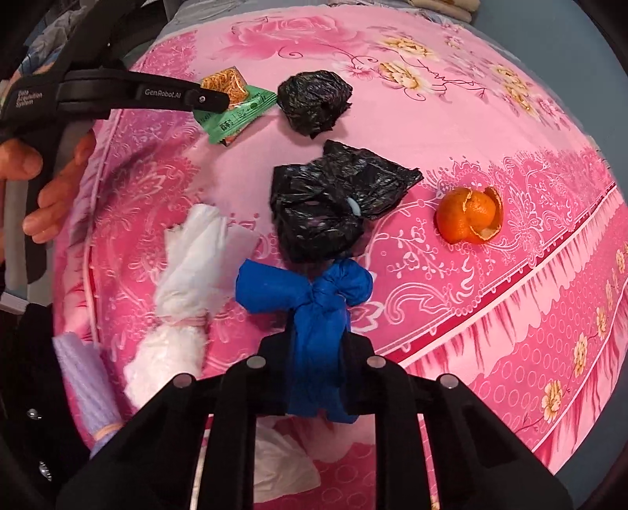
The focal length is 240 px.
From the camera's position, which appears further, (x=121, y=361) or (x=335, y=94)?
(x=335, y=94)

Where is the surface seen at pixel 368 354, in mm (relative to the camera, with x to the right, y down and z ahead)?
(21, 40, 91)

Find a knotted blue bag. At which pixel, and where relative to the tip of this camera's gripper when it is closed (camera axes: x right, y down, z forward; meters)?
(314, 310), offset (-0.002, -0.010, -0.015)

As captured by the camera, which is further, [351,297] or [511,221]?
[511,221]

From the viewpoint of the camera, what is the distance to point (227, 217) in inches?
6.54

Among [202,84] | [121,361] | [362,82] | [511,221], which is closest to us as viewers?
[121,361]

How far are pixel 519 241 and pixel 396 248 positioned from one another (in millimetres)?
145

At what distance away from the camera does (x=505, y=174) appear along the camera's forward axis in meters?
0.20

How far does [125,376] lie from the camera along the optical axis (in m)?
0.11

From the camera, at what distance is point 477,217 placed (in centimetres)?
15.2

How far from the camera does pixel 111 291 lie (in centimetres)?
13.6

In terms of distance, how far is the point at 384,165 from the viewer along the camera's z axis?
177 millimetres

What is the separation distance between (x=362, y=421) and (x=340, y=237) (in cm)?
11.4

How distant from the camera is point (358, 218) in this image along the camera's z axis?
13.3 cm

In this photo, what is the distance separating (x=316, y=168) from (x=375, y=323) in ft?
0.34

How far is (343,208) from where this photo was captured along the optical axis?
0.13 metres

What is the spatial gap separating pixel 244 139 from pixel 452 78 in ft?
1.20

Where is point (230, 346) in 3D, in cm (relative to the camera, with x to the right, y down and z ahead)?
(-5.2, 5.6, 13.4)
